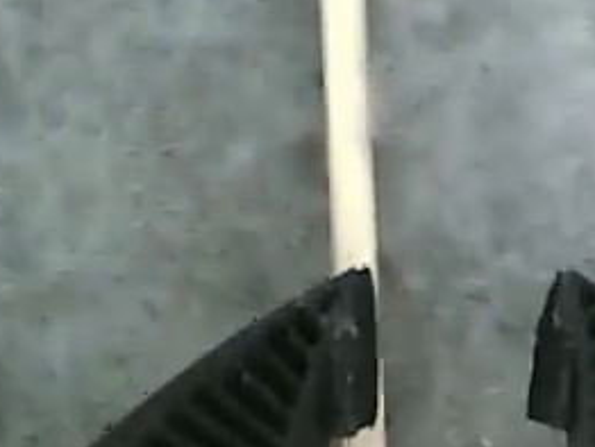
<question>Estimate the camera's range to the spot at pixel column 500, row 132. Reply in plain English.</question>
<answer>Approximately 151mm.</answer>
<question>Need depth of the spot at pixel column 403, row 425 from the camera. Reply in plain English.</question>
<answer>Approximately 157mm.</answer>
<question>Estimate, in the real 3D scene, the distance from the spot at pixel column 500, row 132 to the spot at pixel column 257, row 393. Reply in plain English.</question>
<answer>I get 61mm.</answer>
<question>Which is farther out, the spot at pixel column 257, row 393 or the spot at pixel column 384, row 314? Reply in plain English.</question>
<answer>The farther one is the spot at pixel column 384, row 314.</answer>
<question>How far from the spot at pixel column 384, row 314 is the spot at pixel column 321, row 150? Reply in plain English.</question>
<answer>Approximately 26mm.</answer>
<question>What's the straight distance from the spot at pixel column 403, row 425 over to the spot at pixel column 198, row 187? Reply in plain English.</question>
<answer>That's roughly 47mm.</answer>
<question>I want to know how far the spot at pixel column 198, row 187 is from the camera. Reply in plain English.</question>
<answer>Roughly 149mm from the viewpoint.</answer>
